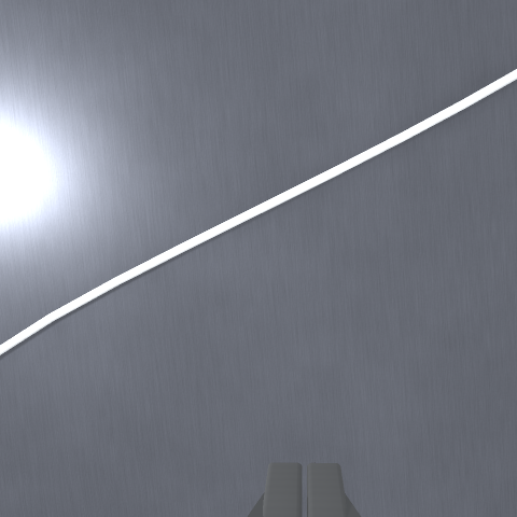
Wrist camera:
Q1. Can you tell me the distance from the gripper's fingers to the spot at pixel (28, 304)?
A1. 17.8 cm

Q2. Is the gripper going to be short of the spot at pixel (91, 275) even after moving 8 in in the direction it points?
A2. no

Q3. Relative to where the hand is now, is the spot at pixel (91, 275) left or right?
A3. left

